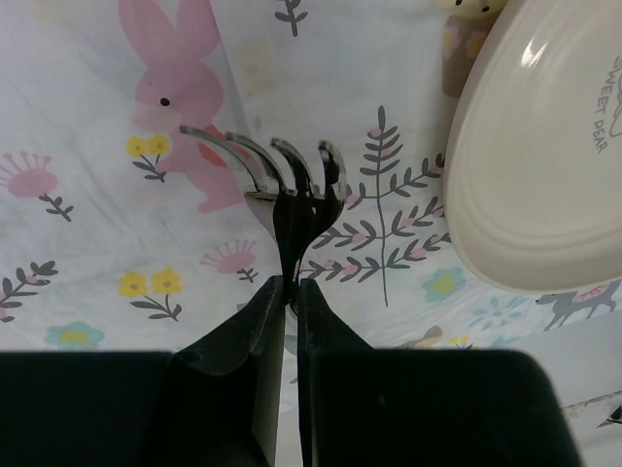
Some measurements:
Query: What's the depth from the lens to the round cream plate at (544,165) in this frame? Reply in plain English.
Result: The z-distance from the camera to the round cream plate at (544,165) is 168 millimeters.
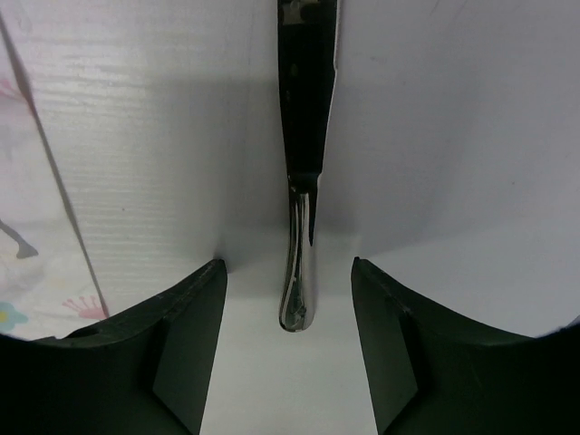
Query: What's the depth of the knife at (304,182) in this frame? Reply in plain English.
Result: The z-distance from the camera to the knife at (304,182) is 120 millimeters.
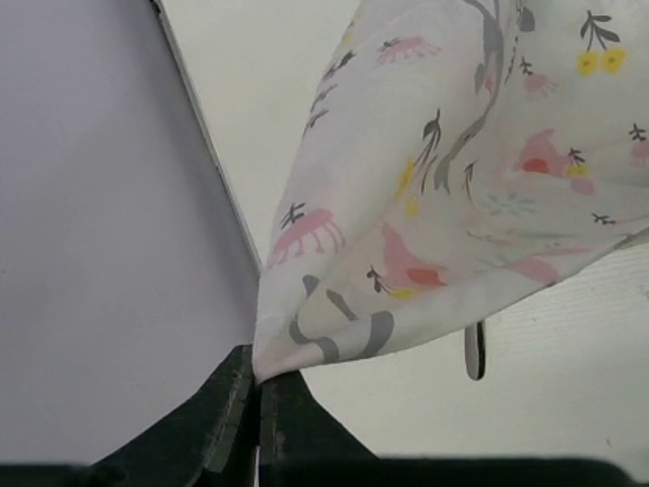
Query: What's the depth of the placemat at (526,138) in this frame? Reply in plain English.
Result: The z-distance from the camera to the placemat at (526,138) is 352 millimeters.
